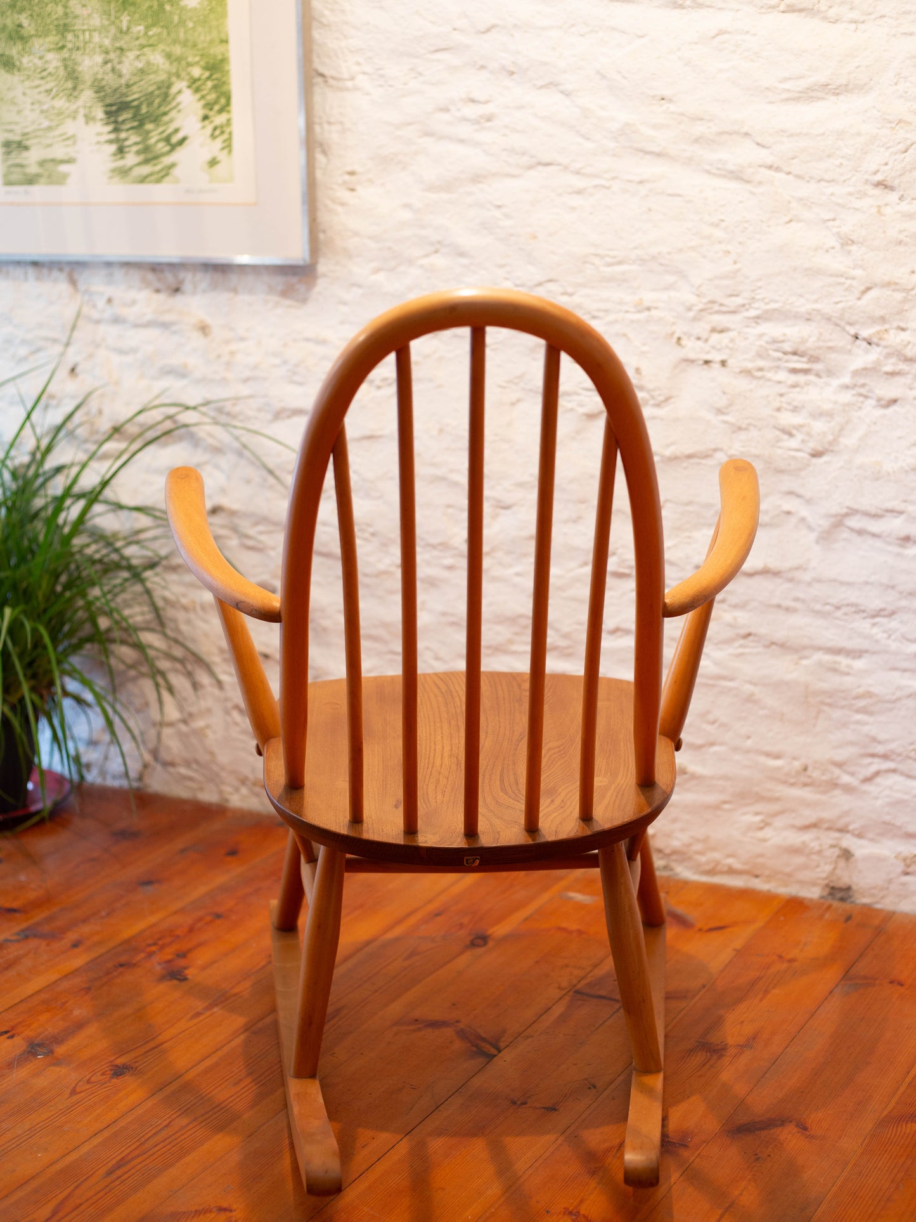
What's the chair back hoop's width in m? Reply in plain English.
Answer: 0.37 m wide.
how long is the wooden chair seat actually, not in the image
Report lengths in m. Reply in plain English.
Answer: close to 0.46 m
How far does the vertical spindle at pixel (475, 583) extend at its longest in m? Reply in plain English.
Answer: Around 0.50 m, longest side.
